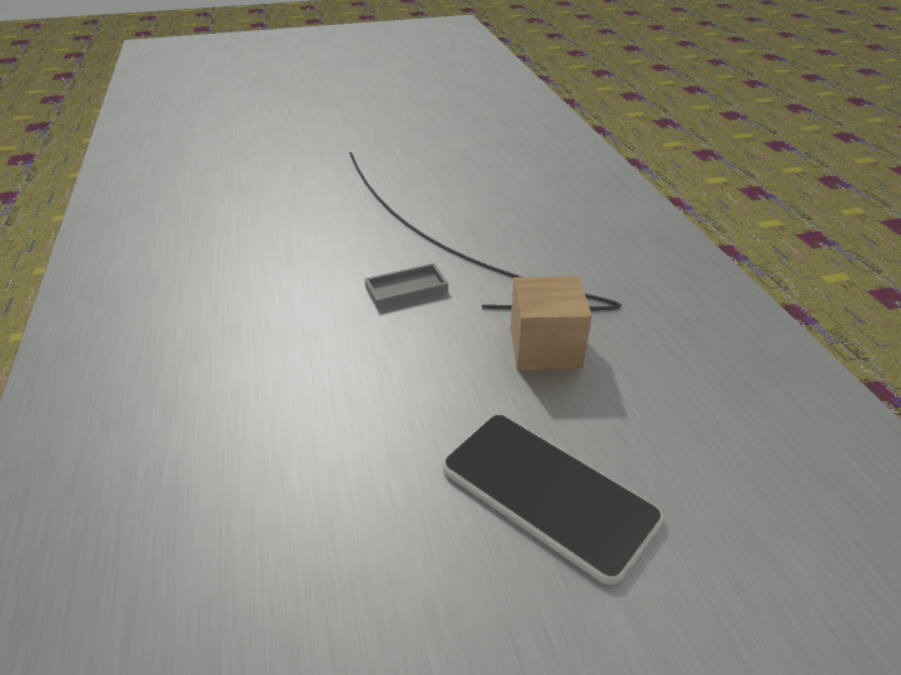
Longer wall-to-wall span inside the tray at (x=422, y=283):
3 inches
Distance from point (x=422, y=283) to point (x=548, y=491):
11 inches
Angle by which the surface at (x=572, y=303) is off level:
0°
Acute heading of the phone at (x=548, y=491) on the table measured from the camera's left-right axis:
41°
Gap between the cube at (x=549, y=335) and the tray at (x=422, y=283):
3 inches
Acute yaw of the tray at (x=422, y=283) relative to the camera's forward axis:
68°
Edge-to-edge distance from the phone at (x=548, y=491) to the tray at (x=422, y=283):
7 inches
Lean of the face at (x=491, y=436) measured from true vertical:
90°
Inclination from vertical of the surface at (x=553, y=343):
0°
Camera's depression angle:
40°
